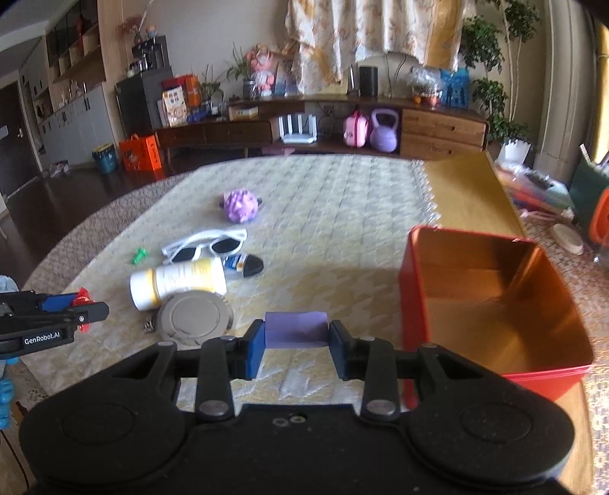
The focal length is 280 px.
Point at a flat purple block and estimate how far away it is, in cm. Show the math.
Location: (296, 329)
Opposite edges: (296, 311), (296, 348)
Apparent size = 348 − 311 = 37 px
Actual size ≈ 1.9 cm
Distance from the camera = focal length × actual size / apparent size = 280 × 1.9 / 37 = 14.4 cm
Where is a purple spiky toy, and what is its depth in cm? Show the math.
Location: (241, 206)
Opposite edges: (222, 206), (258, 206)
Apparent size = 258 − 222 = 36 px
Actual size ≈ 5.5 cm
Distance from the camera = focal length × actual size / apparent size = 280 × 5.5 / 36 = 42.8 cm
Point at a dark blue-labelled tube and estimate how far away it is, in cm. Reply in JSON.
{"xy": [244, 265], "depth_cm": 33.7}
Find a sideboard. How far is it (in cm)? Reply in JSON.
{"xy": [324, 126], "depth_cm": 189.6}
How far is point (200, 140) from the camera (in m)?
2.011
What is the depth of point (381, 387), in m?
0.065
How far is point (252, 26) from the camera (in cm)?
156.2
